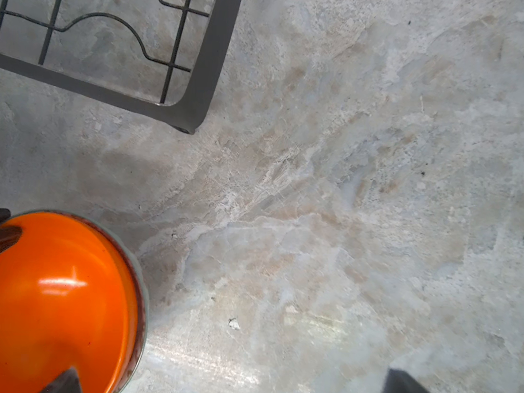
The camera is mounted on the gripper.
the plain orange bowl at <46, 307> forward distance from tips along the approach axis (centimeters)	9
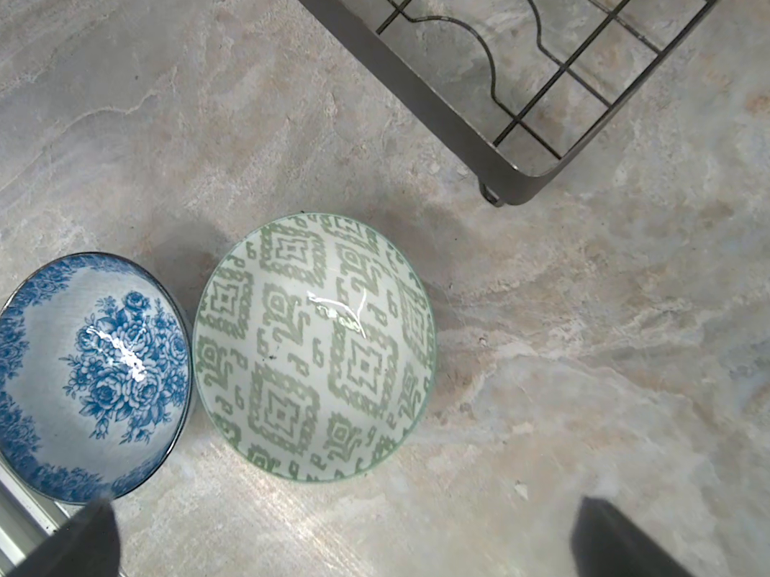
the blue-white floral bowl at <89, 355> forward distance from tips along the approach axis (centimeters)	17
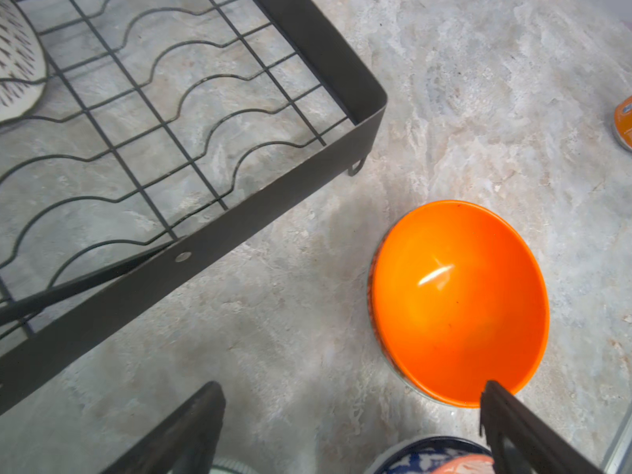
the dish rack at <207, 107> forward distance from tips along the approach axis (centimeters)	19
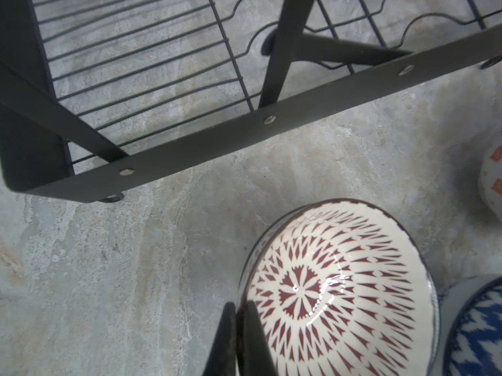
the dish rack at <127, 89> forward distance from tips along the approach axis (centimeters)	15
